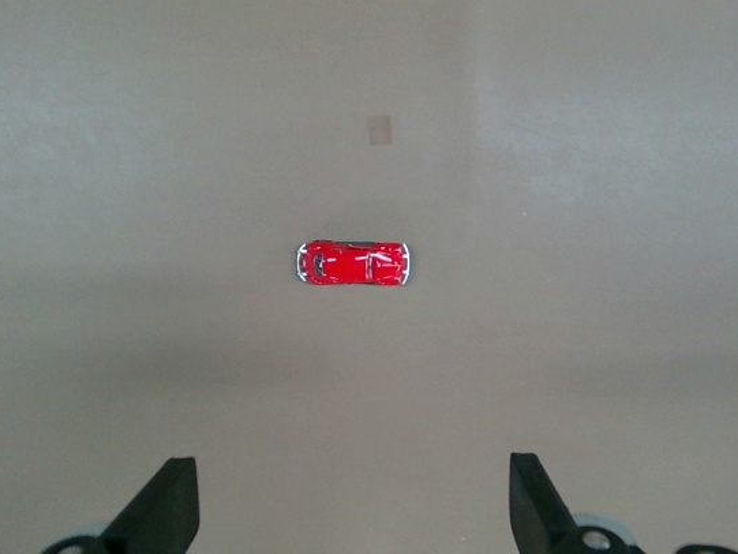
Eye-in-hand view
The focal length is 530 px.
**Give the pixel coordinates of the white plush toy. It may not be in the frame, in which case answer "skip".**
skip

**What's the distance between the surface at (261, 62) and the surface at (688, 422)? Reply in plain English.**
Looks like 0.623m.

